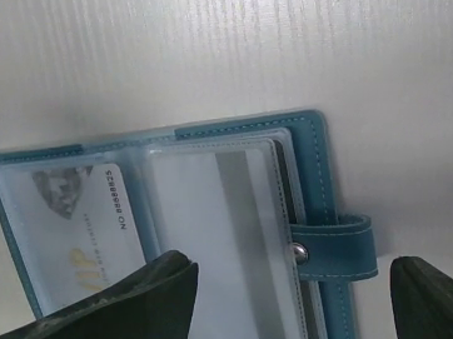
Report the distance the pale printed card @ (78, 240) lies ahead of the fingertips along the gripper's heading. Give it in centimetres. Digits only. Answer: 3.7
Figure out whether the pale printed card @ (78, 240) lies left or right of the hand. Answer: left
